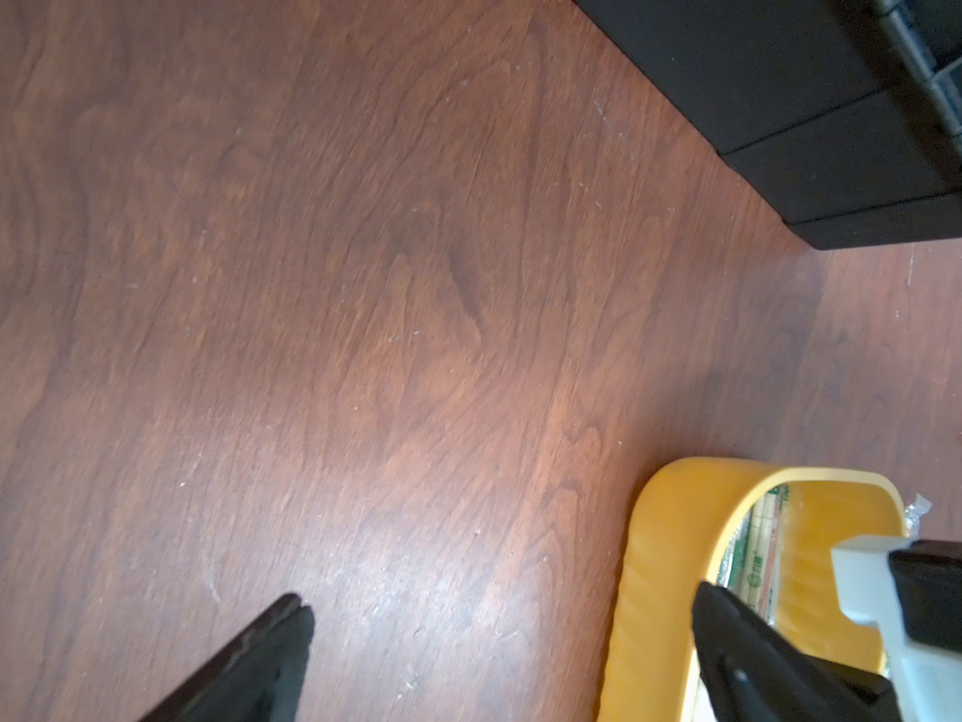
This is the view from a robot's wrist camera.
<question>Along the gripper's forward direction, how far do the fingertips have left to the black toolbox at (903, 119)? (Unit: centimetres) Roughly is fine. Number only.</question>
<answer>13</answer>
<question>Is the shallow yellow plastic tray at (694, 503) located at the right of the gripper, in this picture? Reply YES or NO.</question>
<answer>YES</answer>
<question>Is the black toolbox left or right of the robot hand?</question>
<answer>right</answer>
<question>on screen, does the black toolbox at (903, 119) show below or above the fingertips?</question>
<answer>above</answer>
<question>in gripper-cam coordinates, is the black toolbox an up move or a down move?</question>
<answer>up</answer>
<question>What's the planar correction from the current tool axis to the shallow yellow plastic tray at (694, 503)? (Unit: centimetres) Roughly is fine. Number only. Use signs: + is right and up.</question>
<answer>(9, -5)</answer>
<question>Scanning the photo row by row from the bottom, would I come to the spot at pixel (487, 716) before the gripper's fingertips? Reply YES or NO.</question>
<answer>YES</answer>
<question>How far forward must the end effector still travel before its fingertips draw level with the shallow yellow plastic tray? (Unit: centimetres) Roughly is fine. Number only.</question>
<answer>8</answer>
